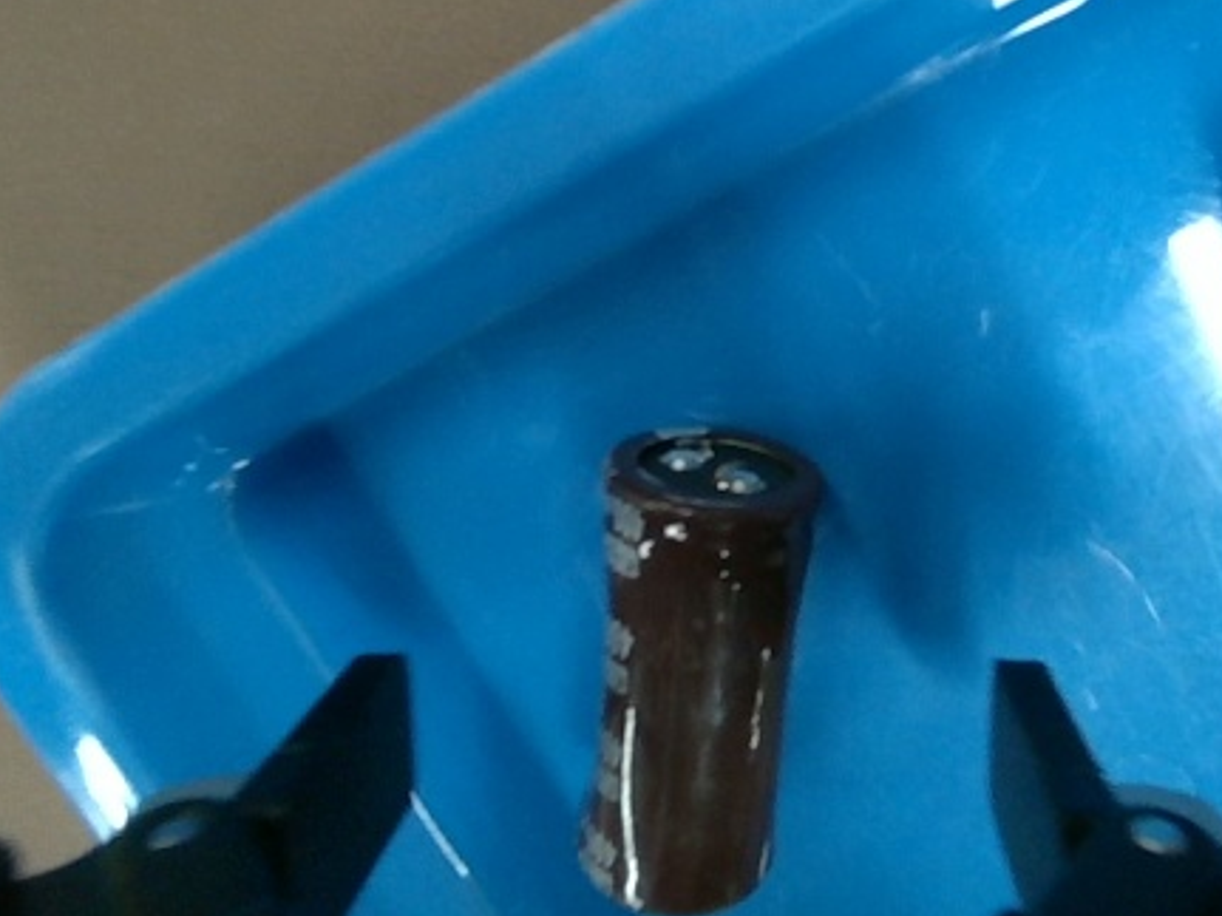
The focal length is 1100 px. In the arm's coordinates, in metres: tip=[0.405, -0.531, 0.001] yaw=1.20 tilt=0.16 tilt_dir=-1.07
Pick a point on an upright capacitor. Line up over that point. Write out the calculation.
Upright capacitor: at (698, 667)
Where the gripper would land: (700, 730)
Offset right in the picture ≈ 0.004 m
Offset up in the picture ≈ 0.023 m
Picture right, in the arm's axes = (cos(yaw), sin(yaw)) = (cos(1.20), sin(1.20)) = (0.362, 0.932)
Picture up, in the arm's axes = (-sin(yaw), cos(yaw)) = (-0.932, 0.362)
Move = offset right × picture right + offset up × picture up = 0.004 × (0.362, 0.932) + 0.023 × (-0.932, 0.362) = (-0.020, 0.012) m
Goal = tip + move = (0.405, -0.531) + (-0.020, 0.012) = (0.385, -0.519) m
Length of the move = √((-0.020)² + 0.012²) = 0.023 m
Lined up already (within 0.02 m)? 0.023 ≥ 0.02, so no
